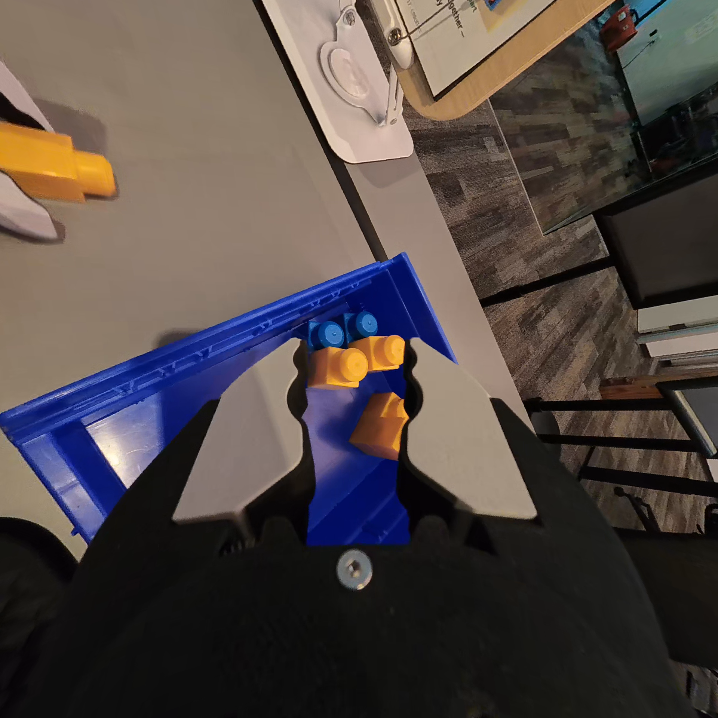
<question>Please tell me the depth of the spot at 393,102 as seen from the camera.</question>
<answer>380 mm</answer>
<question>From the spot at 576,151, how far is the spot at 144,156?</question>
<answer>4223 mm</answer>
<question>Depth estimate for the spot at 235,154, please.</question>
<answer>310 mm</answer>
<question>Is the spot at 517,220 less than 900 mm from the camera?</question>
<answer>no</answer>
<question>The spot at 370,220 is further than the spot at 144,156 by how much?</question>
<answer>135 mm</answer>
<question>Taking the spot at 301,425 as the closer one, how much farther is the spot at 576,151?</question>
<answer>3024 mm</answer>
